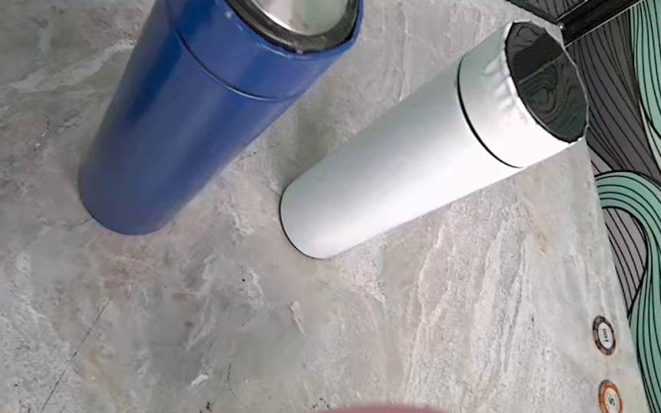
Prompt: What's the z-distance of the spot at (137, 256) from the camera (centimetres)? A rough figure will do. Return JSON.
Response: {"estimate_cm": 34}

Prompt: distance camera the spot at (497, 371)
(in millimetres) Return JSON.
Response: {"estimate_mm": 485}

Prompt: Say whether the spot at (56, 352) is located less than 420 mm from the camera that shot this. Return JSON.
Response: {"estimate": true}

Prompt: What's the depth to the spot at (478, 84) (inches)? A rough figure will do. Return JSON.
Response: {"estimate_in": 9}

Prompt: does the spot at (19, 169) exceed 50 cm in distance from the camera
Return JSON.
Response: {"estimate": false}

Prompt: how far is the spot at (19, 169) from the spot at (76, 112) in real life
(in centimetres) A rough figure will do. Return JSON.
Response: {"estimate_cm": 5}

